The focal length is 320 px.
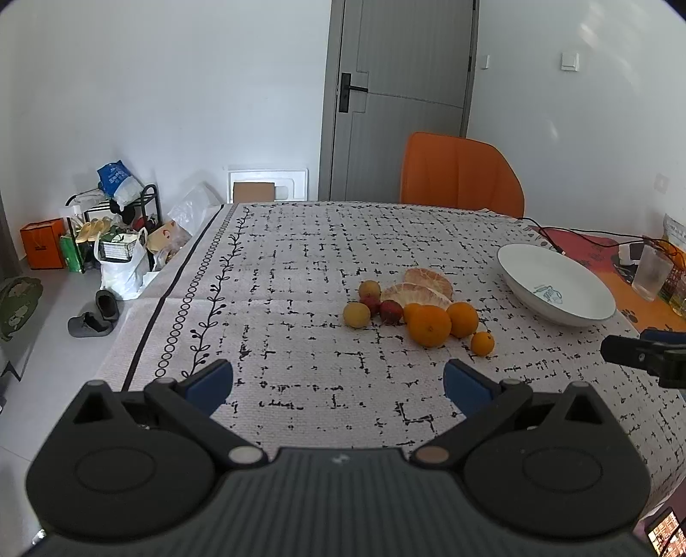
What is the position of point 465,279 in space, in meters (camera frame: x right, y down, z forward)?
(0.177, -0.008, 0.425)

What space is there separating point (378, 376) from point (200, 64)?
6.131 ft

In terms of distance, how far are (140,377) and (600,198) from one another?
131.9 centimetres

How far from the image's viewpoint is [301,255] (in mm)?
441

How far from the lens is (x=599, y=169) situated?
0.805m

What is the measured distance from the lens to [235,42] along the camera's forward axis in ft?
4.253

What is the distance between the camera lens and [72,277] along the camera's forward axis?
1575 mm

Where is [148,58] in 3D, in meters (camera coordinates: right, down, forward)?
(-1.102, -1.309, 1.229)

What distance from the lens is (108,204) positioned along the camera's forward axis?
4.967ft

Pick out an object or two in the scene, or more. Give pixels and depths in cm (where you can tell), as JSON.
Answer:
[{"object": "floor", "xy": [79, 294], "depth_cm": 145.3}, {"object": "empty white bowl", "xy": [558, 285], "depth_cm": 42.6}, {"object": "orange chair", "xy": [461, 180], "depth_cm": 95.0}, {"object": "patterned cloth", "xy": [279, 274], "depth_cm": 39.1}, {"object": "small tangerine", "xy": [482, 343], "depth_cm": 29.4}, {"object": "glass", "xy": [652, 279]}]

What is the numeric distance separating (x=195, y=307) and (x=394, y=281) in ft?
0.803

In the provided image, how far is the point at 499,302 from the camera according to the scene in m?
0.383

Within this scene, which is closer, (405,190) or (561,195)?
(405,190)

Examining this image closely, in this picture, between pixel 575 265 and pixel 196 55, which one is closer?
pixel 575 265

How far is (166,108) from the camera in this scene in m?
1.429

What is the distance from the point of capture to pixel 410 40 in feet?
4.556

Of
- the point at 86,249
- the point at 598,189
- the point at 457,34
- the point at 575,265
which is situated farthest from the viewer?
the point at 86,249

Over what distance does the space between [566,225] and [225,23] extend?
1956 millimetres
